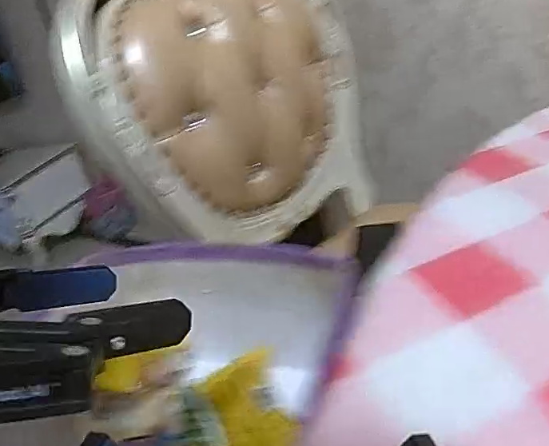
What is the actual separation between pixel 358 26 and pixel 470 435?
3.845 feet

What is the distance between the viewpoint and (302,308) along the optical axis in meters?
0.349

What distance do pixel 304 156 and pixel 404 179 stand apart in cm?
59.8

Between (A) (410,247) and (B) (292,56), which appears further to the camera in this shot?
(B) (292,56)

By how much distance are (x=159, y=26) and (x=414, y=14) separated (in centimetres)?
69.3

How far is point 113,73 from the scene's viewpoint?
572mm

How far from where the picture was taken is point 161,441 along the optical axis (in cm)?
30.0

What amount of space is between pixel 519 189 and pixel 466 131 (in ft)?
2.917

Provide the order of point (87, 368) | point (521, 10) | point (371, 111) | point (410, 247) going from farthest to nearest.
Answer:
point (371, 111)
point (521, 10)
point (410, 247)
point (87, 368)

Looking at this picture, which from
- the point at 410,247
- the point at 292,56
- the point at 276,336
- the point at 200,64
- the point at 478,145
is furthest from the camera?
the point at 478,145

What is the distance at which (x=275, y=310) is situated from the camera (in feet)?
1.186

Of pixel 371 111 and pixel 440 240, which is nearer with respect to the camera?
pixel 440 240

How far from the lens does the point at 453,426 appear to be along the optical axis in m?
0.170

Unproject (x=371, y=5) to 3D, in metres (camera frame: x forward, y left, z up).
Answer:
(1.120, -0.236, 0.544)

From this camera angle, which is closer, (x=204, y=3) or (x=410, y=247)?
(x=410, y=247)

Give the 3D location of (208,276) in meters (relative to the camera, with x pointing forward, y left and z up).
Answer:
(0.371, 0.050, -0.040)

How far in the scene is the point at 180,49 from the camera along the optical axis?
24.71 inches

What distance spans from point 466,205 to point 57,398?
0.910ft

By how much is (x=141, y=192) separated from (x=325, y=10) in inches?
19.71

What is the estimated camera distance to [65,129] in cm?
235.0

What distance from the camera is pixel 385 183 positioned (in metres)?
1.365

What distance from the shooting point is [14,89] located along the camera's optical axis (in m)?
2.437

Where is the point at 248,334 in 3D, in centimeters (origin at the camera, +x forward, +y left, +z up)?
(38.4, 2.1, -8.8)
